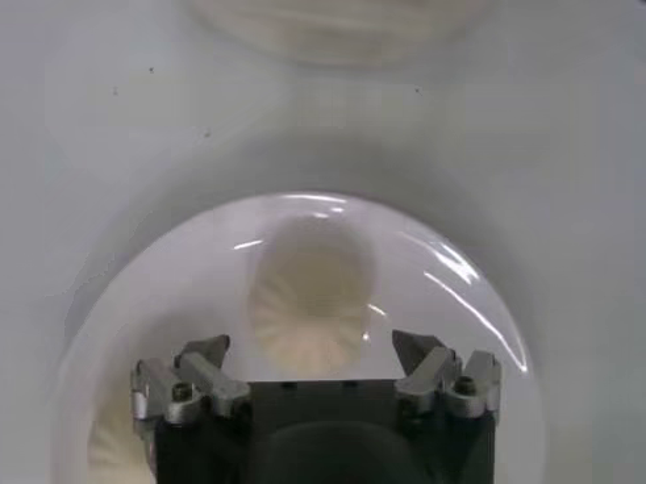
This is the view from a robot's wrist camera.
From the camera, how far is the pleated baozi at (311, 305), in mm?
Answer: 258 mm
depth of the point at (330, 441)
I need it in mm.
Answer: 133 mm
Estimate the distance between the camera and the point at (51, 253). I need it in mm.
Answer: 284 mm
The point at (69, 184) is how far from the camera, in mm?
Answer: 288 mm
